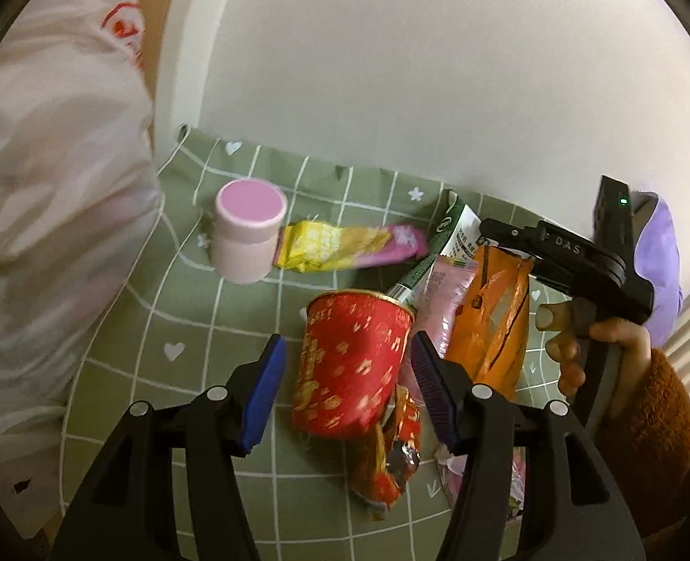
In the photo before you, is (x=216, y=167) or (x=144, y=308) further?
(x=216, y=167)

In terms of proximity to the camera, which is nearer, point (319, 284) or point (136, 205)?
point (136, 205)

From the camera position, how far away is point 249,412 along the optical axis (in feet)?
0.229

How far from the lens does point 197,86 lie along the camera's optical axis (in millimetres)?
155

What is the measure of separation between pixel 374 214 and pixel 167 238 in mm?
178

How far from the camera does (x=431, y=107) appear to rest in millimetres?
193

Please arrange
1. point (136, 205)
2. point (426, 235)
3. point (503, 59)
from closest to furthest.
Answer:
point (136, 205)
point (503, 59)
point (426, 235)

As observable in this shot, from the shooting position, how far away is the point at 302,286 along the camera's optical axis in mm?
214

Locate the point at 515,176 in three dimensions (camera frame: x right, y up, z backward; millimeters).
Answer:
(185, 112, -245)

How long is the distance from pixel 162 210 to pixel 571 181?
1.348ft

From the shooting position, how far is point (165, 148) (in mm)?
150

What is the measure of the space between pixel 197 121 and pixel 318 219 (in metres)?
0.144

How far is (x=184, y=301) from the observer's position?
0.164 metres

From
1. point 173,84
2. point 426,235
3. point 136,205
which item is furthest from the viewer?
point 426,235

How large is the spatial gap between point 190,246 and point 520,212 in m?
0.322

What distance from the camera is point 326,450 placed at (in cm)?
15.0

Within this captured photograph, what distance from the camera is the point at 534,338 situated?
290 millimetres

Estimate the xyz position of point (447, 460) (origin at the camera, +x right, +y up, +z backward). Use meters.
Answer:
(0.078, -0.138, -0.169)

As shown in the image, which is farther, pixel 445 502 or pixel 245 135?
pixel 245 135

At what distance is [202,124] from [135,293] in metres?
0.160

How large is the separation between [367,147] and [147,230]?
7.43 inches

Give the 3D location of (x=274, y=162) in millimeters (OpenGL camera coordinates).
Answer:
(-61, 101, -219)

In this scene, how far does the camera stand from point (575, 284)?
0.168 metres
